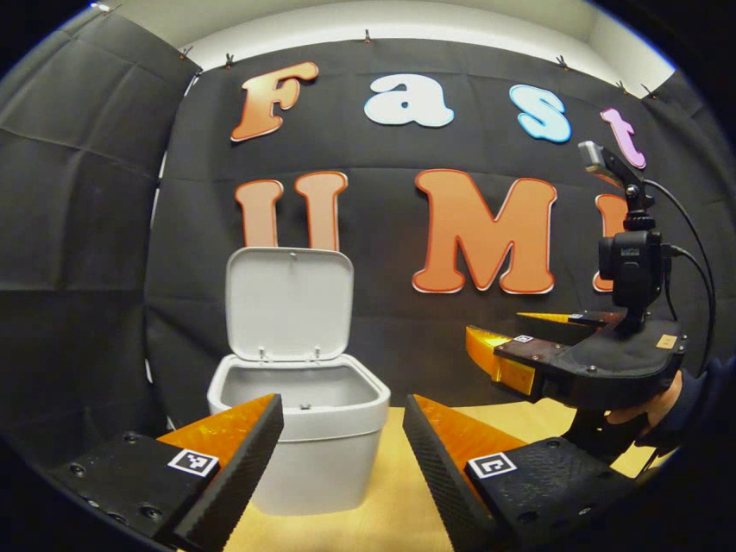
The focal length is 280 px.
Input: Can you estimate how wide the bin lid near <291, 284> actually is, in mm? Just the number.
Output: 209
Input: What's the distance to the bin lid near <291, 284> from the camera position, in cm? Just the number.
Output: 44.2
